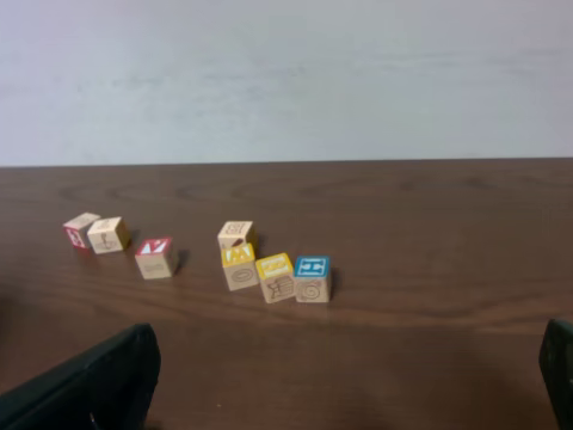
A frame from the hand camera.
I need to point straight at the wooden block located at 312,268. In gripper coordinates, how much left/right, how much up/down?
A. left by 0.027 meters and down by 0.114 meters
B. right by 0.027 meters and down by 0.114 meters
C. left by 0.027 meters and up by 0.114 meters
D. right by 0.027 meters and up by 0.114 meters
A.
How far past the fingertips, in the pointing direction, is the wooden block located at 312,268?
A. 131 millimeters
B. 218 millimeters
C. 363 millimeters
B.
